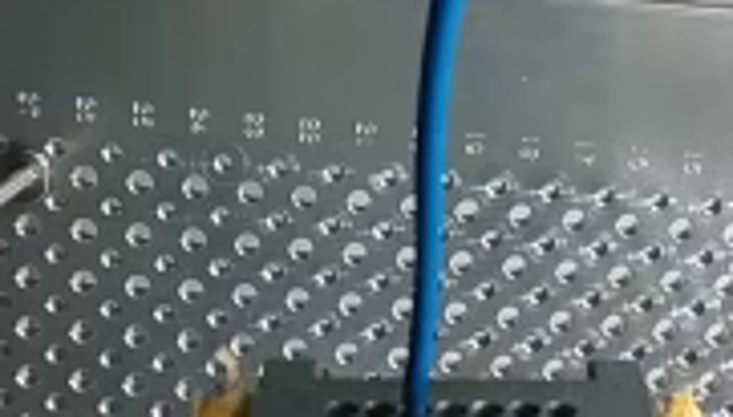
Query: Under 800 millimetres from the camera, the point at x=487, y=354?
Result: yes
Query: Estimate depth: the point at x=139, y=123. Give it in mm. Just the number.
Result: 444
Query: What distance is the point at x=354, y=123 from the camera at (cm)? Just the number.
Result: 44.1
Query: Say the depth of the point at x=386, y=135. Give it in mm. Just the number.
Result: 441
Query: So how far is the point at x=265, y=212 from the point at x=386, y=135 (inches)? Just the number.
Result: 2.1
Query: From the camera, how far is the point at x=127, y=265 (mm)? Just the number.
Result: 458
